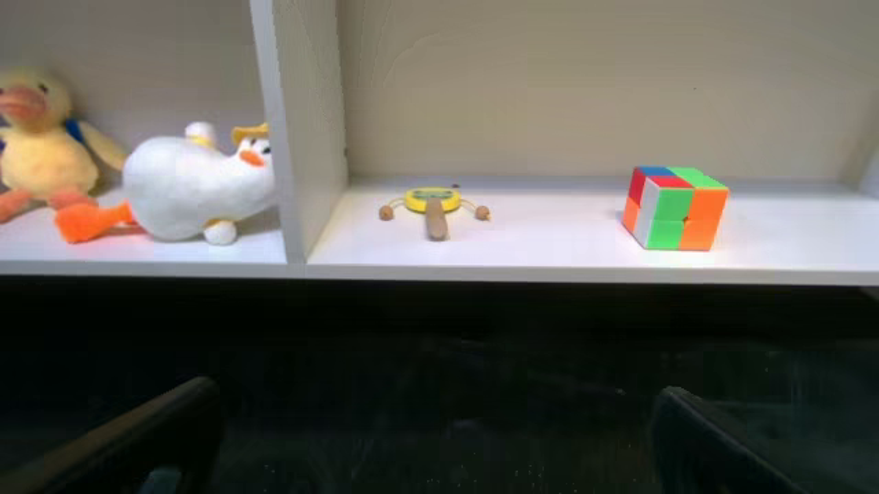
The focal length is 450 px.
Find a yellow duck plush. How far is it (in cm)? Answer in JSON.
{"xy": [33, 131], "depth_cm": 37.2}
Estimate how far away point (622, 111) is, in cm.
44.8
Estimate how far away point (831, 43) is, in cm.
42.7
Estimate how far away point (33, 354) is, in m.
0.353
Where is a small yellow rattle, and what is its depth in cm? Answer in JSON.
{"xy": [436, 210], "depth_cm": 37.6}
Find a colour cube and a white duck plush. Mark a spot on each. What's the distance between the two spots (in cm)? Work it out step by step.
Colour cube: at (675, 206), depth: about 31.7 cm
White duck plush: at (186, 185), depth: about 30.7 cm
Gap in the image plane: about 34.1 cm
Depth gap = 31.7 - 30.7 = 1.0 cm
Distance = sqrt(gap in the image plane^2 + depth gap^2) = sqrt(34.1^2 + 1.0^2) = 34.1 cm
